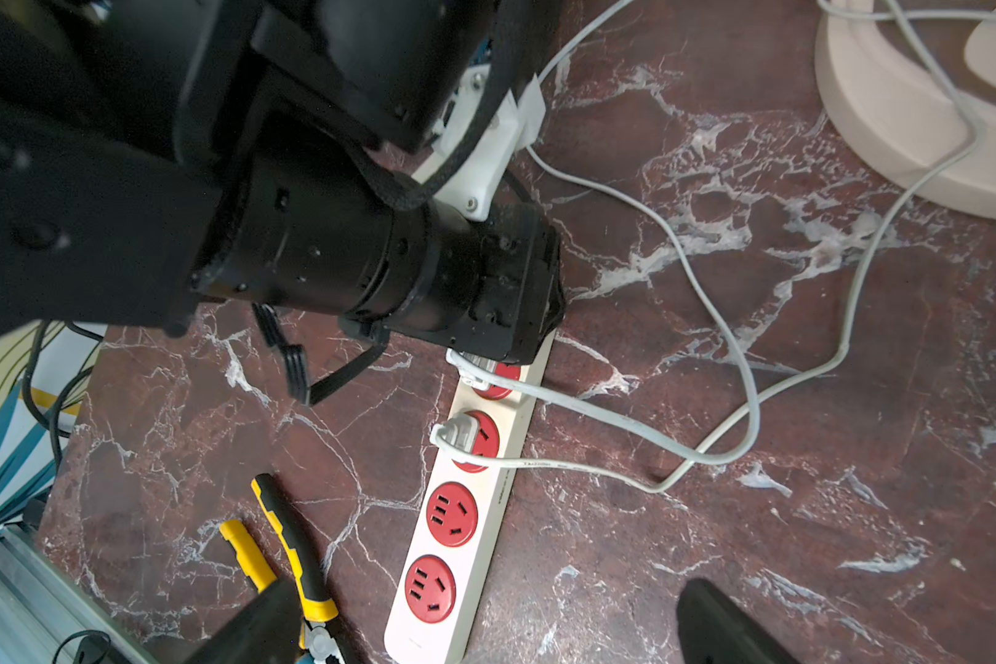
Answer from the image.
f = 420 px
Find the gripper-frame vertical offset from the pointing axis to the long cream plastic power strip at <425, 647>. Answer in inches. Down: 7.0in
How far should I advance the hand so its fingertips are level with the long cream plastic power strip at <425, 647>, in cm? 9.7cm
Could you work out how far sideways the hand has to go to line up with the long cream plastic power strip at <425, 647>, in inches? Left: 1.6in
